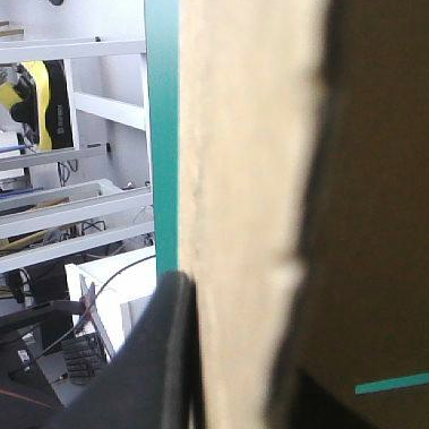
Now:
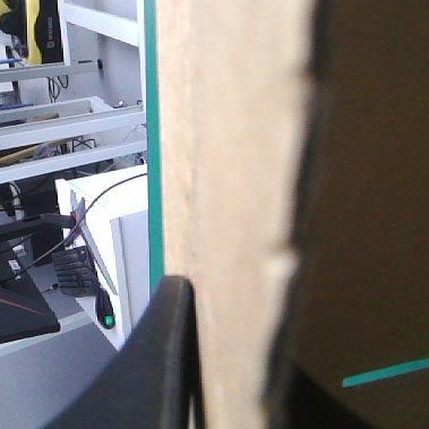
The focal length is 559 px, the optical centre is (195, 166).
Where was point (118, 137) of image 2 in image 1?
[127, 219]
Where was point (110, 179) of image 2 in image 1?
[119, 262]
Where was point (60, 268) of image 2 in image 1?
[70, 357]
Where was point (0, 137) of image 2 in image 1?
[11, 224]
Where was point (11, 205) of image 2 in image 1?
[21, 292]
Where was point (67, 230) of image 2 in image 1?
[76, 316]
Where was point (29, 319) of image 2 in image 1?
[38, 413]
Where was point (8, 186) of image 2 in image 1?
[18, 272]
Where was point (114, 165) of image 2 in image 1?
[124, 247]
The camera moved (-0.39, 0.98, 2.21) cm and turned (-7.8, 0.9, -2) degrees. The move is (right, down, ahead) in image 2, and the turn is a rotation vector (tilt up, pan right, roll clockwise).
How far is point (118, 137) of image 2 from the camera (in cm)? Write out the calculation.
Match in image 1: (127, 219)
Lens distortion: small
Without the rotation = (127, 219) rotated by (7.8, -0.9, 2) degrees = (118, 140)
Disparity in y = 140 − 137 = 3 px, too small to triangulate
Estimated depth ≈ 250.0 cm
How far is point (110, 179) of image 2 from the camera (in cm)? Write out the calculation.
Match in image 1: (119, 262)
Lens distortion: small
Without the rotation = (119, 262) rotated by (7.8, -0.9, 2) degrees = (109, 182)
Disparity in y = 182 − 179 = 3 px, too small to triangulate
Estimated depth ≈ 184.3 cm
